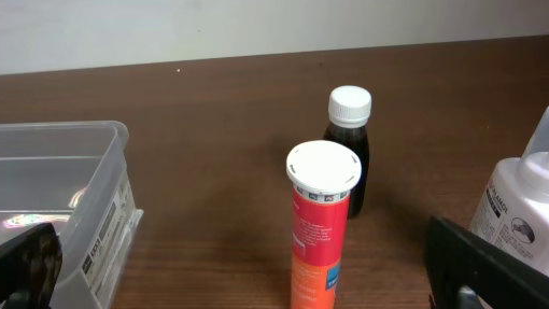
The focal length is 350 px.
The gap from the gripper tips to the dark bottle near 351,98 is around 0.192 m.
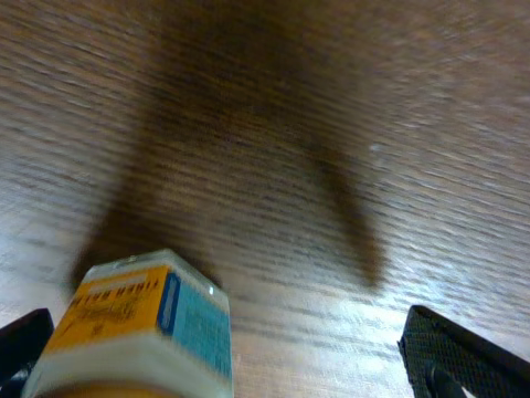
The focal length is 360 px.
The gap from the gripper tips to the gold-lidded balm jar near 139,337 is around 0.033 m.
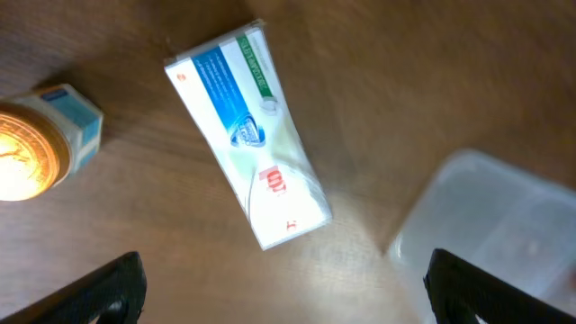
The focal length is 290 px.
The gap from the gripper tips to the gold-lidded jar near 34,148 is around 0.115 m.
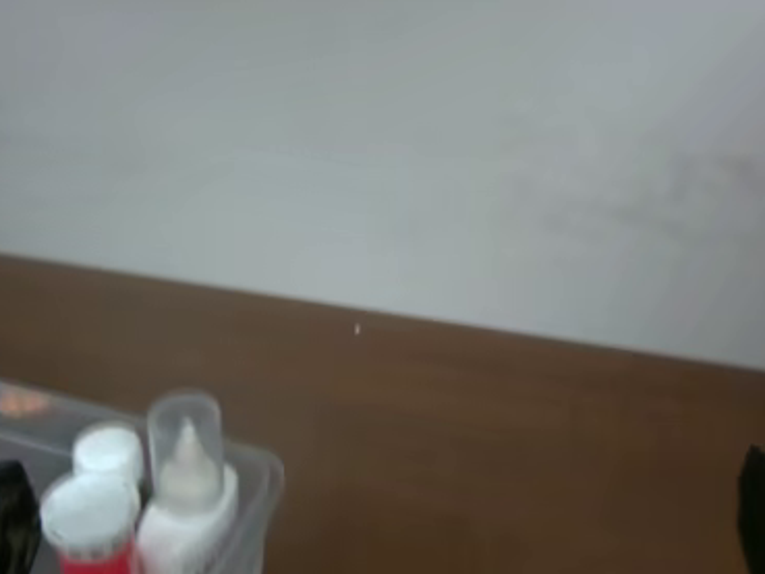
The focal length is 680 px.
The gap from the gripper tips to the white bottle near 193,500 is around 0.219 m.
